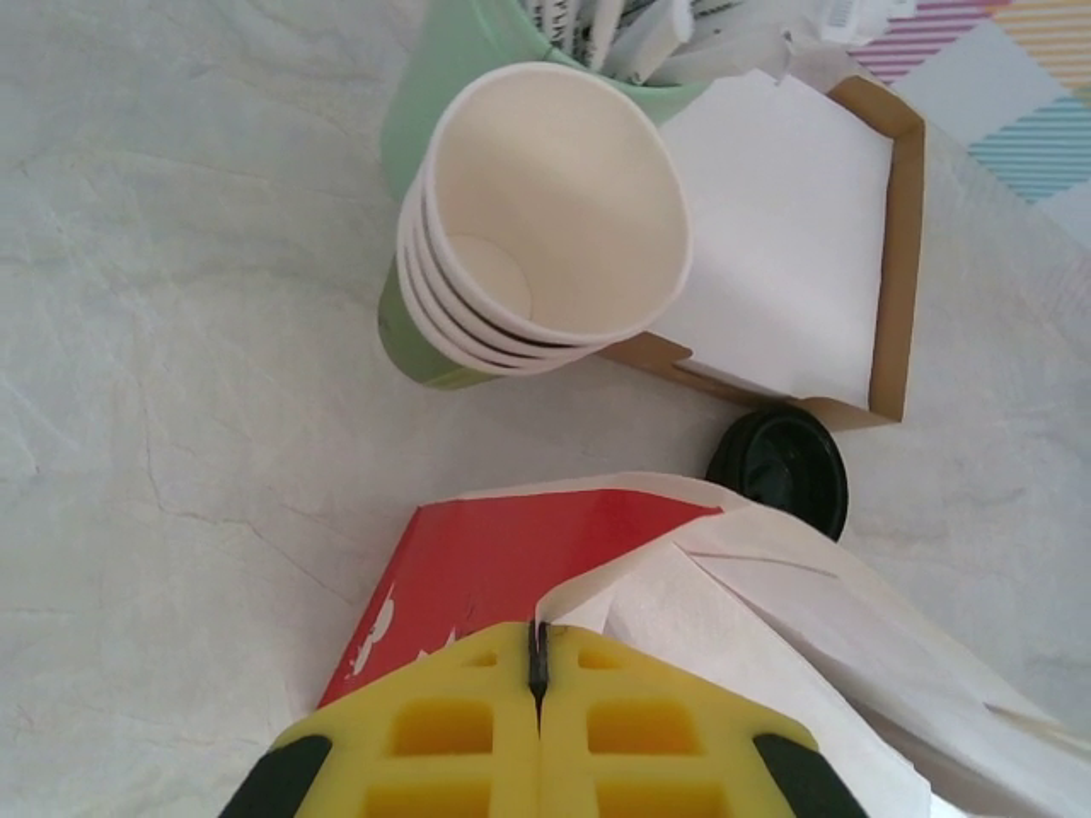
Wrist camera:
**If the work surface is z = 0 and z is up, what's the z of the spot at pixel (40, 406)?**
0.0 inches

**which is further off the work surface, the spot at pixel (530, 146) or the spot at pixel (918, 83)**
the spot at pixel (530, 146)

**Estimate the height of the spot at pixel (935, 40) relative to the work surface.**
1.8 inches

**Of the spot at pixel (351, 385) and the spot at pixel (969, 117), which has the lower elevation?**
the spot at pixel (351, 385)

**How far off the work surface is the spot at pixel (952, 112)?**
0.7 inches

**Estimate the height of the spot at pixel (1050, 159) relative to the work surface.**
1.4 inches

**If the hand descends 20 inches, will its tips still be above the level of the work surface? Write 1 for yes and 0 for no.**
0

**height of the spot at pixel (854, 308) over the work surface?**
1.5 inches

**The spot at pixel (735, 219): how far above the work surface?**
1.6 inches

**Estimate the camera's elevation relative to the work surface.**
12.8 inches

